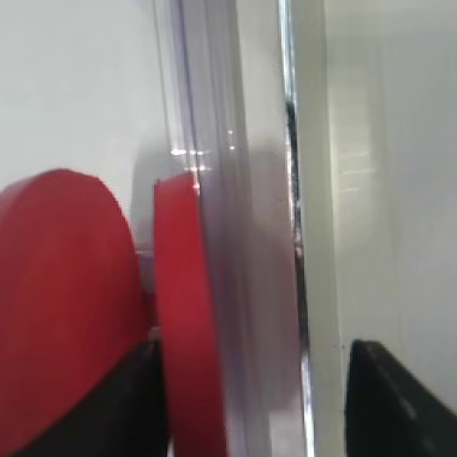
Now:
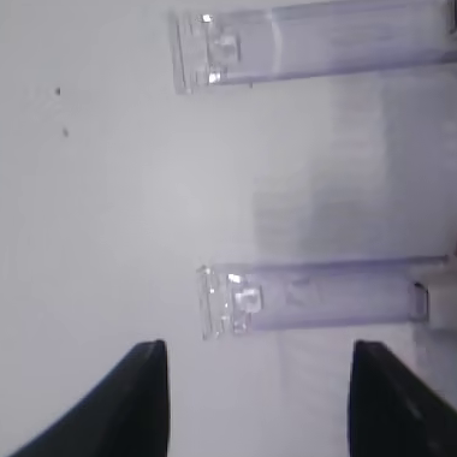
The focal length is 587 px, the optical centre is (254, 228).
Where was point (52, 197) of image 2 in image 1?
out of view
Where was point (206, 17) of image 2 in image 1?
out of view
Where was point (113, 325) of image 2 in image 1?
out of view
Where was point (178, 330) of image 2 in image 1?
out of view
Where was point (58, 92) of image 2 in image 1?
out of view
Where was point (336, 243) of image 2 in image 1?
out of view
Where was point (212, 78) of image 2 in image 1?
out of view
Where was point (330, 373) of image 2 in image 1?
out of view
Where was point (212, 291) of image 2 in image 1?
out of view
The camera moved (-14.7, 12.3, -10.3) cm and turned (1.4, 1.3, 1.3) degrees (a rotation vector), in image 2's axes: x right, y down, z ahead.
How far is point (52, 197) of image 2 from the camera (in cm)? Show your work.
In image 1: out of view, so can't triangulate
Depth by eye ≈ 30.9 cm
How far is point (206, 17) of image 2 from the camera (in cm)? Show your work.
In image 1: out of view, so can't triangulate
Depth by eye ≈ 28.8 cm
